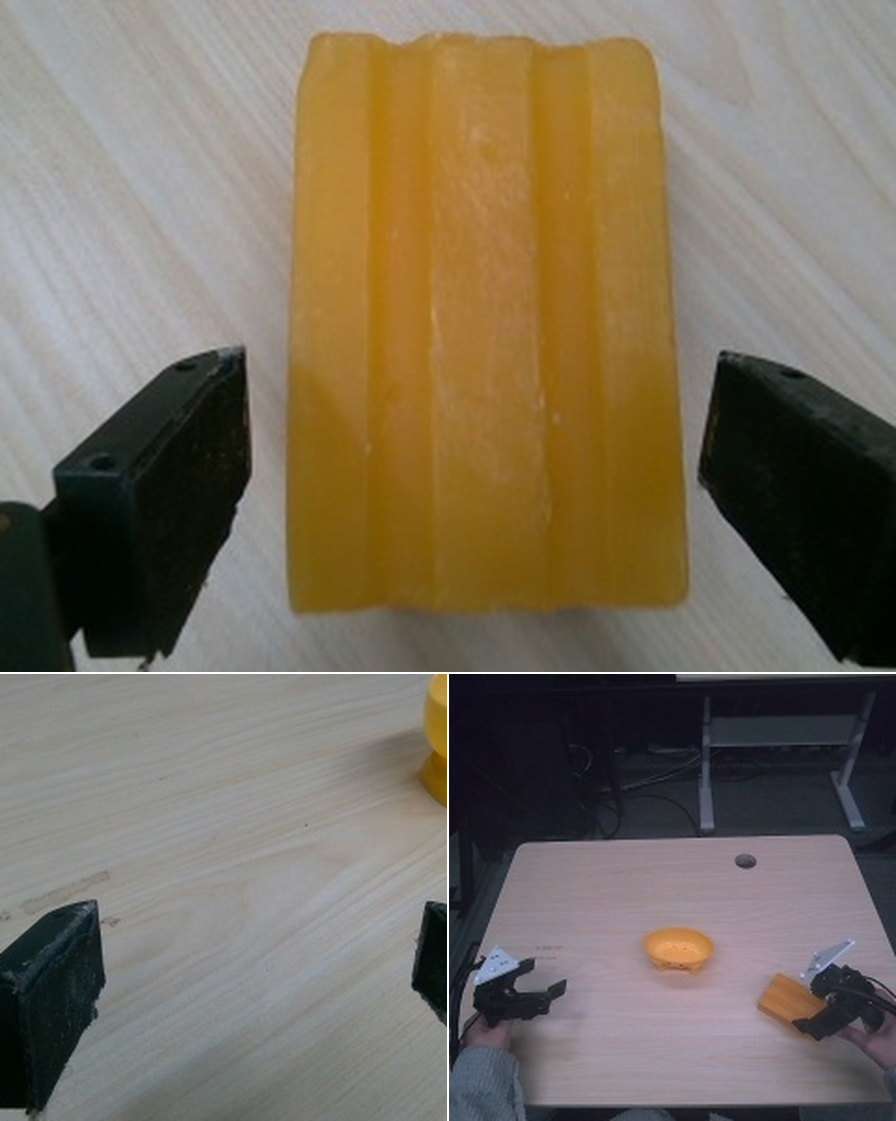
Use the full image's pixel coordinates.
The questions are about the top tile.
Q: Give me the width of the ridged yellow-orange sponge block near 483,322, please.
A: about 2.7 inches
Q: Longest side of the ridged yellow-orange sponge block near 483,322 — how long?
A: about 4.2 inches
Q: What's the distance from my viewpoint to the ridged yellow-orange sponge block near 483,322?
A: about 4.4 inches
